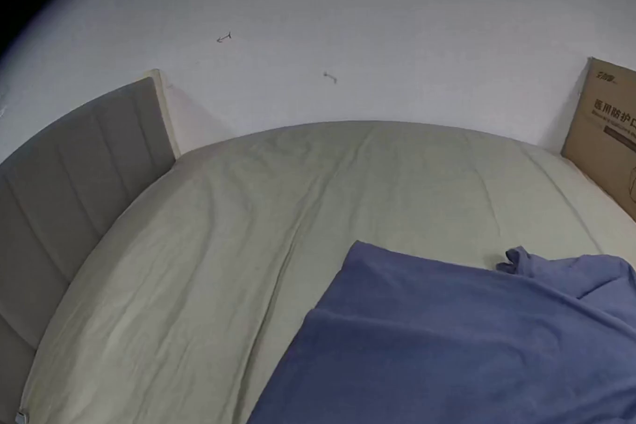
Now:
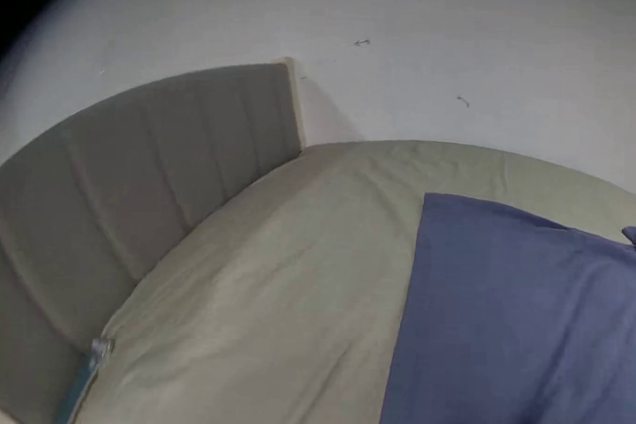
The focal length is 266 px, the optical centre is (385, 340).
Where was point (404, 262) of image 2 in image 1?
[206, 288]
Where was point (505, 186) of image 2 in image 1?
[353, 163]
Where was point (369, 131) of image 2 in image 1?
[237, 126]
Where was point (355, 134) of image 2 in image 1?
[225, 132]
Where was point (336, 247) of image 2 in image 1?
[159, 284]
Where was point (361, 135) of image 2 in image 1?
[231, 132]
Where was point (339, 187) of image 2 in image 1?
[183, 206]
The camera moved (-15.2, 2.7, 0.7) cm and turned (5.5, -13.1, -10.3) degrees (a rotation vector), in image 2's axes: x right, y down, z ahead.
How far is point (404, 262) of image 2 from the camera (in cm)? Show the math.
In image 1: (206, 288)
Lens distortion: too large to triangulate
Estimated depth ~ 29.7 cm
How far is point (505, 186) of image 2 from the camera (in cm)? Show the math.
In image 1: (353, 163)
Lens distortion: too large to triangulate
Estimated depth ~ 46.5 cm
